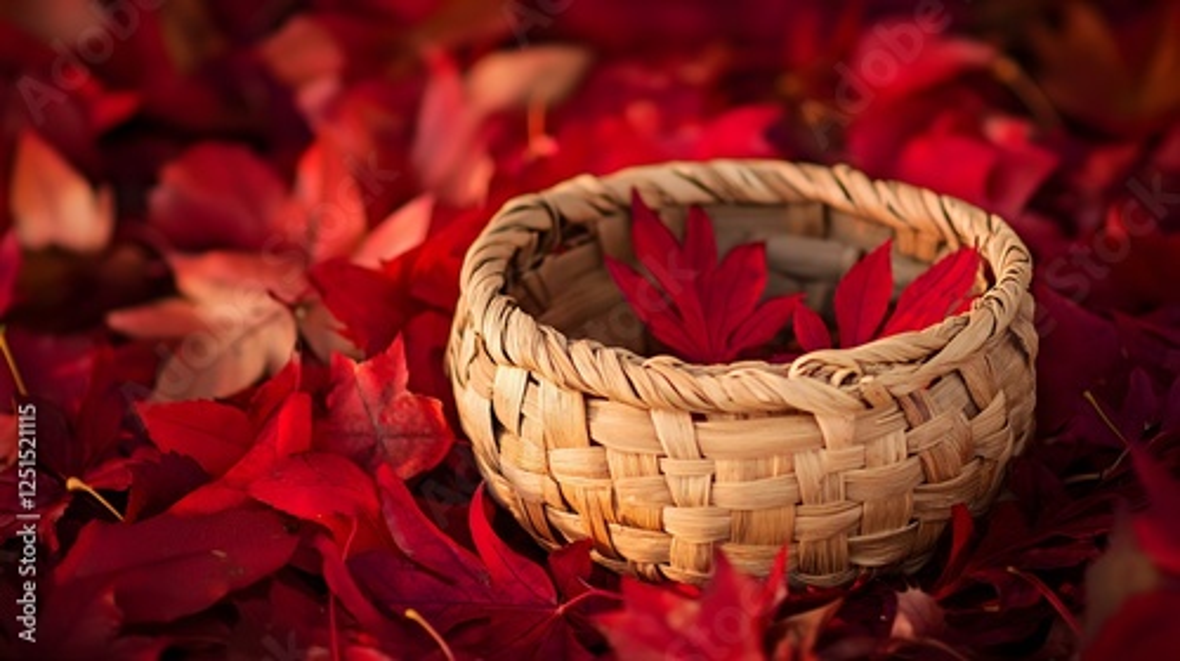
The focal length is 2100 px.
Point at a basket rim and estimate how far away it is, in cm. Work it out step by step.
Location: (742, 376)
Endpoints: (463, 291), (1030, 282)
Size in the image = sqrt((1030 - 463)**2 + (291 - 282)**2) = 567 px
Physical size ~ 17.0 cm
Distance = focal length * physical size / size in the image = 2100 * 17.0 / 567 = 63.0 cm
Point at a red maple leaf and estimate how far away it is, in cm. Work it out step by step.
Location: (178, 560)
Endpoints: (55, 577), (296, 541)
Size in the image = sqrt((296 - 55)**2 + (577 - 541)**2) = 244 px
Physical size ~ 7.4 cm
Distance = focal length * physical size / size in the image = 2100 * 7.4 / 244 = 63.7 cm
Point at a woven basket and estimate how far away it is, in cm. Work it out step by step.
Location: (751, 416)
Endpoints: (449, 369), (1030, 393)
Size in the image = sqrt((1030 - 449)**2 + (393 - 369)**2) = 581 px
Physical size ~ 17.5 cm
Distance = focal length * physical size / size in the image = 2100 * 17.5 / 581 = 63.3 cm
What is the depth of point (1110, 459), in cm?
69.4
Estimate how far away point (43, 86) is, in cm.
94.7
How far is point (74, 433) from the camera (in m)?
0.716
